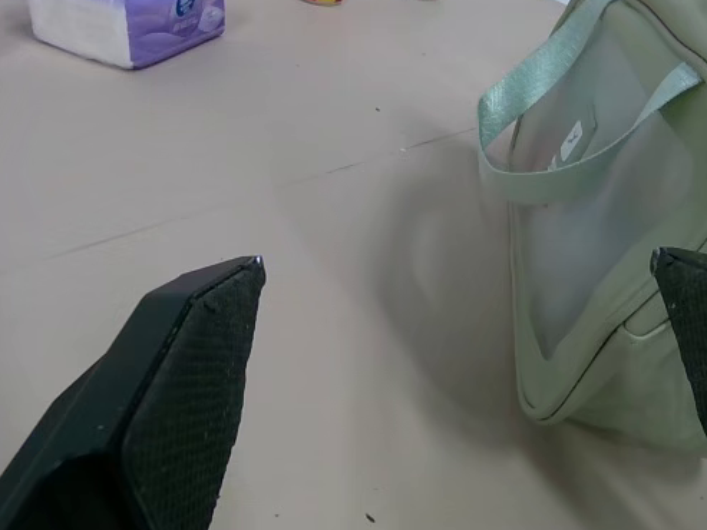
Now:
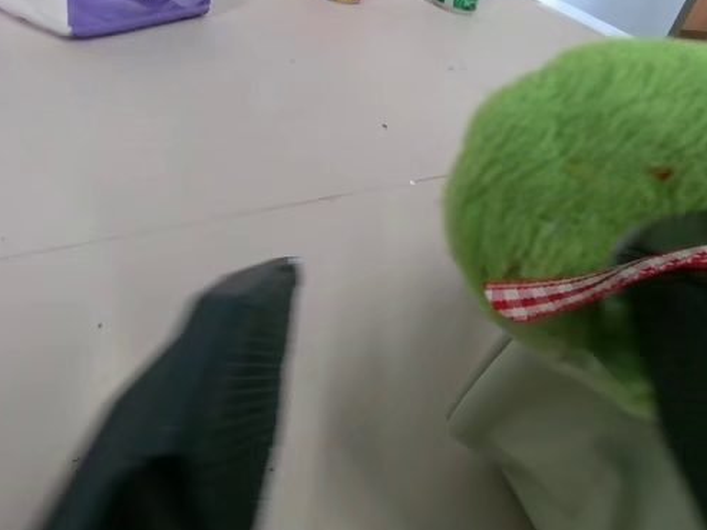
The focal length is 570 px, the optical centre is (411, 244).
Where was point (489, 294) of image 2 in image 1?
moved
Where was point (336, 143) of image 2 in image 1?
[342, 127]
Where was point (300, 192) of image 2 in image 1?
[323, 164]
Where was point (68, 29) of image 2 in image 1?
[130, 63]
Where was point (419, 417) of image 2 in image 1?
[421, 290]
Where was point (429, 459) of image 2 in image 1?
[429, 309]
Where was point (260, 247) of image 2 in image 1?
[305, 202]
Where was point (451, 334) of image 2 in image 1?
[437, 244]
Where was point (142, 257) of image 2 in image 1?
[233, 215]
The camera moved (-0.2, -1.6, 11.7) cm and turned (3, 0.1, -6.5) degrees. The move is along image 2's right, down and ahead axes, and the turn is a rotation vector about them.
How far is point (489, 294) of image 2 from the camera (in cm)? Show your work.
Match in image 1: it moved, so can't triangulate
Estimated depth ≈ 8.7 cm
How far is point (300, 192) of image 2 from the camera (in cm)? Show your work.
Match in image 1: (323, 164)
Lens distortion: small
Without the rotation = (323, 164) rotated by (-3, -0.1, 6.5) degrees = (330, 185)
Shift in x = 330 - 300 = 30 px
Pixels from centre = 330 - 411 = -81 px
Depth = (focal length * move right - pixels from centre * move ahead) / shift = (570 * (-0.2) - (-81) * 11.7) / 30 = (-114 - (-947.7)) / 30 = 833.7 / 30 = 27.8 cm
